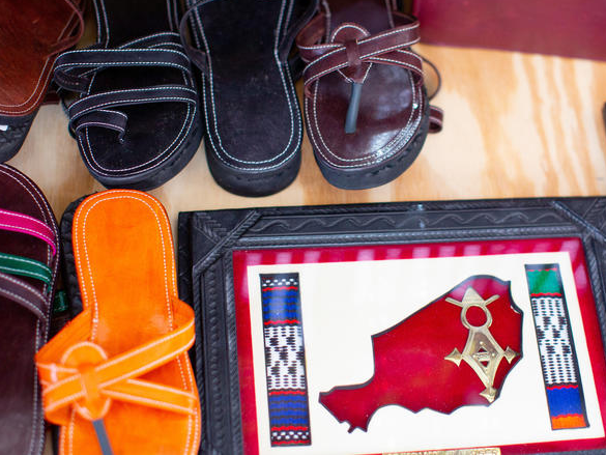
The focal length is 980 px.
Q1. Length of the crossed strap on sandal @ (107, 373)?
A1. approx. 10.4 cm

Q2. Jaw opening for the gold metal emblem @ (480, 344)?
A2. approx. 5.3 cm

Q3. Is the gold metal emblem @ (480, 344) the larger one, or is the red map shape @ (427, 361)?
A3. the red map shape

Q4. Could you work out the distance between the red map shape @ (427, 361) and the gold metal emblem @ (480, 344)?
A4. approx. 4.3 cm

